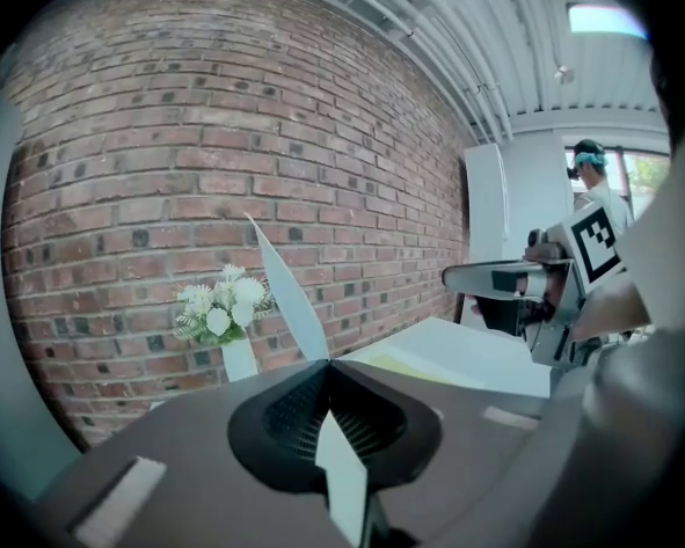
For this image, determine the depth of the desk seen at (x=487, y=358). Measure in cm. Digits only. Answer: 50.4
Which is the more faraway one, the spot at pixel (x=408, y=206) or the spot at pixel (x=205, y=385)? Answer: spot at pixel (x=408, y=206)
Looking at this photo, what's the depth of the spot at pixel (x=369, y=264), in cm? Digits only. Answer: 61.8
What is the depth value of the spot at pixel (x=248, y=234), in cm? Digits only. Answer: 37.1
